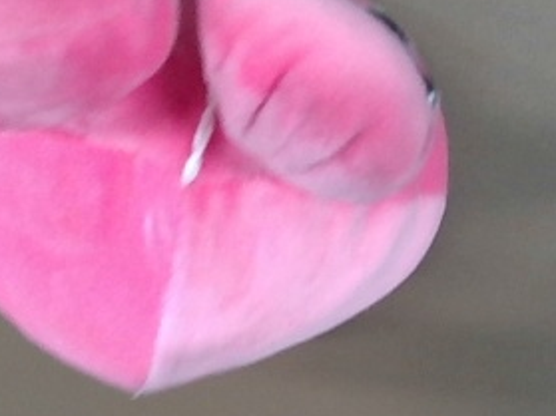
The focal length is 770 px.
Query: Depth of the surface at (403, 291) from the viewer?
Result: Somewhere near 0.348 m.
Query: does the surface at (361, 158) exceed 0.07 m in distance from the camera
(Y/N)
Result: Y
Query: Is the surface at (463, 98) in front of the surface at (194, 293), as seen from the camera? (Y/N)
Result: N
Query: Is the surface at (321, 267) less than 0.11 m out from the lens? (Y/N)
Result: N
